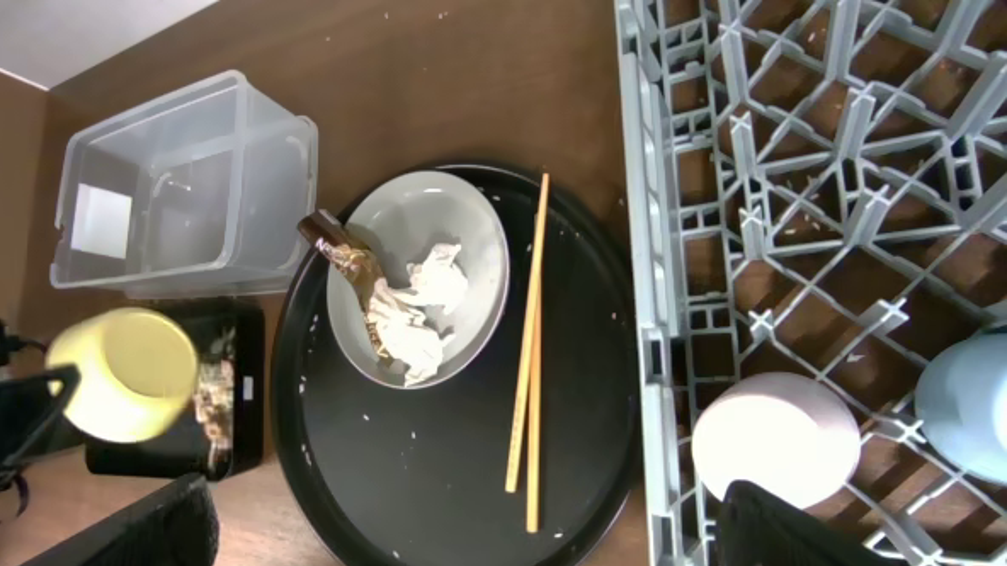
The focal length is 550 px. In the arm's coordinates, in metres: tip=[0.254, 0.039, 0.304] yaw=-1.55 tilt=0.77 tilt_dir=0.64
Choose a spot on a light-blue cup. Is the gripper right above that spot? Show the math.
Light-blue cup: pixel (965, 400)
Going straight down, the gripper lands at: (672, 437)
Error right in the image ~ 0.122 m
Error up in the image ~ 0.019 m
Image right, in the arm's axes = (cos(yaw), sin(yaw)) = (cos(-1.55), sin(-1.55)) = (0.021, -1.000)
Image up, in the arm's axes = (-sin(yaw), cos(yaw)) = (1.000, 0.021)
Move = error right * image right + error up * image up = 0.122 * (0.021, -1.000) + 0.019 * (1.000, 0.021) = (0.022, -0.122) m
New position = tip + move = (0.254, 0.039) + (0.022, -0.122) = (0.276, -0.083) m
Distance to move = sqrt(0.022**2 + (-0.122)**2) = 0.124 m
Lined up (within 0.02 m)? 0.124 >= 0.02, so no
